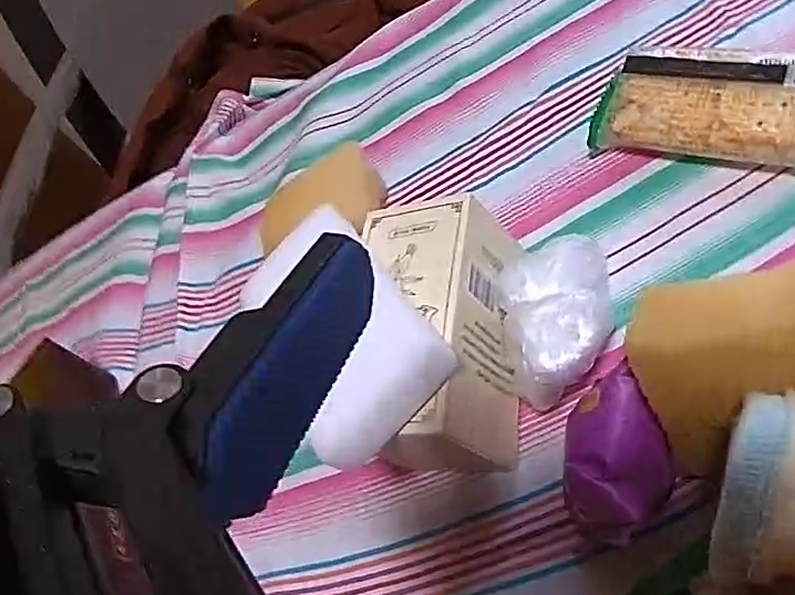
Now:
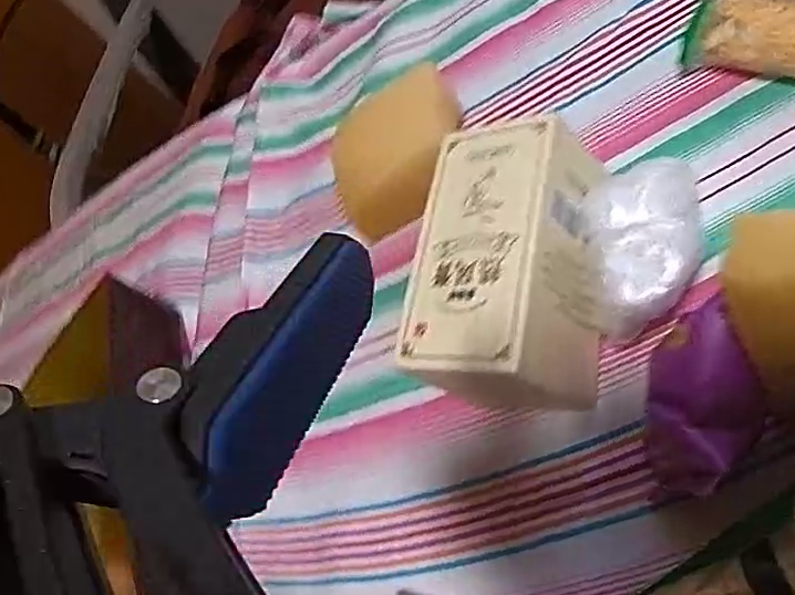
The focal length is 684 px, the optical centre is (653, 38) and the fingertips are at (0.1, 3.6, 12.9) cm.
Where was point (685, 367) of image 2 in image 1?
[599, 428]
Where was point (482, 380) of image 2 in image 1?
[410, 444]
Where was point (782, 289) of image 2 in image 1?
[687, 353]
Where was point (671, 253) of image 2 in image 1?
[583, 322]
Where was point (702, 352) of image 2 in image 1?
[614, 413]
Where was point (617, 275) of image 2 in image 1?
[534, 344]
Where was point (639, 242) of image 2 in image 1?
[553, 313]
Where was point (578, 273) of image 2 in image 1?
[496, 343]
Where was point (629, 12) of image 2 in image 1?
[542, 95]
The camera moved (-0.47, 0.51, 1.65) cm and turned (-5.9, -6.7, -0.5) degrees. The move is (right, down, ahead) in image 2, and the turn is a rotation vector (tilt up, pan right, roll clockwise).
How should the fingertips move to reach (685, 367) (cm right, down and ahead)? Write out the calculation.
Match in image 1: (599, 428)
Lens distortion: too large to triangulate
Depth ≈ 17.1 cm
Right of the camera ≈ 0.9 cm
Down from the camera ≈ 9.0 cm
Offset = (right, down, depth) - fingertips = (0.9, 9.0, 17.1) - (0.1, 3.6, 12.9) = (0.8, 5.4, 4.2) cm
If I closed now, would that point be between the fingertips? no
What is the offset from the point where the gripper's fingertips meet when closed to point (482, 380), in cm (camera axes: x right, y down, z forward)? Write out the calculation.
Match in image 1: (410, 444)
Lens distortion: too large to triangulate
Depth ≈ 19.1 cm
Right of the camera ≈ -5.4 cm
Down from the camera ≈ 10.8 cm
Offset = (right, down, depth) - fingertips = (-5.4, 10.8, 19.1) - (0.1, 3.6, 12.9) = (-5.5, 7.2, 6.2) cm
If I closed now, would that point be between the fingertips? no
